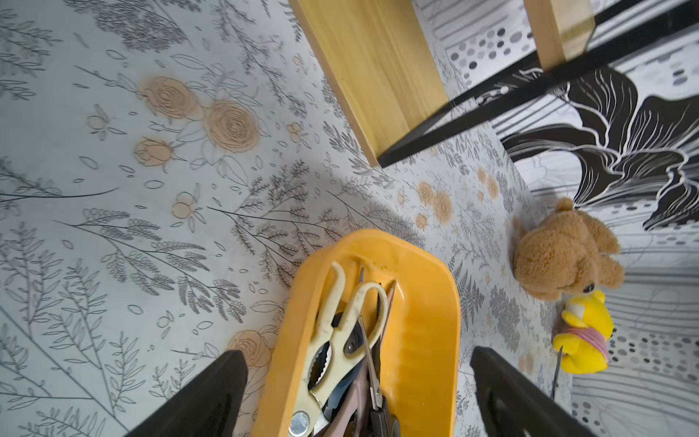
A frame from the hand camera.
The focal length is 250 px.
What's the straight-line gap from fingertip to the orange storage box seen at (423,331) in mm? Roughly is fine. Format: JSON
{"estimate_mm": 184}

